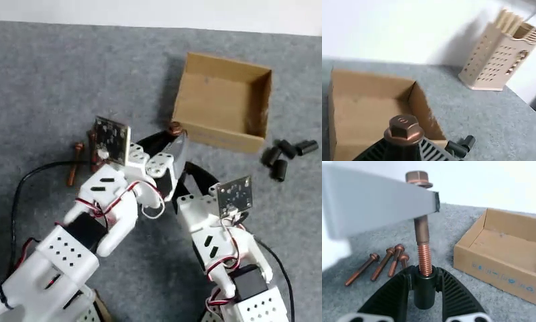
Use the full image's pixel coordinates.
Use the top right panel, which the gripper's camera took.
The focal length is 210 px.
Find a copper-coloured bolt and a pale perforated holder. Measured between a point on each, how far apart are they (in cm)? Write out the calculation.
Copper-coloured bolt: pixel (404, 150), depth ≈ 11.1 cm
Pale perforated holder: pixel (500, 56), depth ≈ 52.3 cm
Gap across the image ≈ 26.9 cm
Depth gap = 52.3 - 11.1 = 41.2 cm
Distance = √(gap across the image² + depth gap²) = √(26.9² + 41.2²) = 49.2 cm
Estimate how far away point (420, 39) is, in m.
0.521
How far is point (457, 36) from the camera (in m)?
0.572
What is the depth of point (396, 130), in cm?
10.9
